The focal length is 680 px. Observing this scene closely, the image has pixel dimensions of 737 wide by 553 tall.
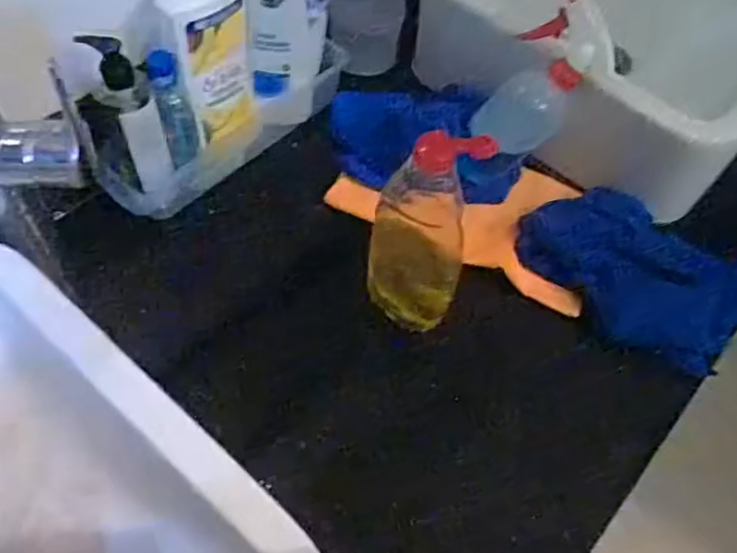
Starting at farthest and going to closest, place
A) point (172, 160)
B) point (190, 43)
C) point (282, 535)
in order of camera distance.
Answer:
point (172, 160) > point (190, 43) > point (282, 535)

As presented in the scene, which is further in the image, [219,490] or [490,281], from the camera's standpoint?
[490,281]

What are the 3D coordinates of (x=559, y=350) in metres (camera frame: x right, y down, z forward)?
(0.191, 0.074, 0.677)

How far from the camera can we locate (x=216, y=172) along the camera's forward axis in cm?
73.0

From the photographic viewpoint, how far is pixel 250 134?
73.6 centimetres

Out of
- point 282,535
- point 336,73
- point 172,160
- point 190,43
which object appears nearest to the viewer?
point 282,535

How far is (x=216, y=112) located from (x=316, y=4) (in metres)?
0.153

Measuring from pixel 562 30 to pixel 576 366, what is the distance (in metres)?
0.323

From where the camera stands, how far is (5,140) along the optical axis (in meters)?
0.452

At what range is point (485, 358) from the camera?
2.314ft

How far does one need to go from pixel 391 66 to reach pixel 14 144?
478 millimetres

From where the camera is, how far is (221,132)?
70.1 cm

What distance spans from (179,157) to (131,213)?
0.073 metres

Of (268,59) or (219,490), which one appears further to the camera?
(268,59)

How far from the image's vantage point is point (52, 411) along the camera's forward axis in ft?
1.699

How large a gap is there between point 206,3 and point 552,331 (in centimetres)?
44.3

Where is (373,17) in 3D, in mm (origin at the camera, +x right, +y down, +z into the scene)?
(6, -301, 791)

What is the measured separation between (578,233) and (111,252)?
0.471m

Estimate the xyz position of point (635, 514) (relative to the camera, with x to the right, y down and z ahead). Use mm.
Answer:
(236, 211, 601)

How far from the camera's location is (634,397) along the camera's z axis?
63.8 cm

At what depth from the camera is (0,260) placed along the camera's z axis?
0.485 metres

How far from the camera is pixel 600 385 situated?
2.200 feet

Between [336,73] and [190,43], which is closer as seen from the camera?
[190,43]
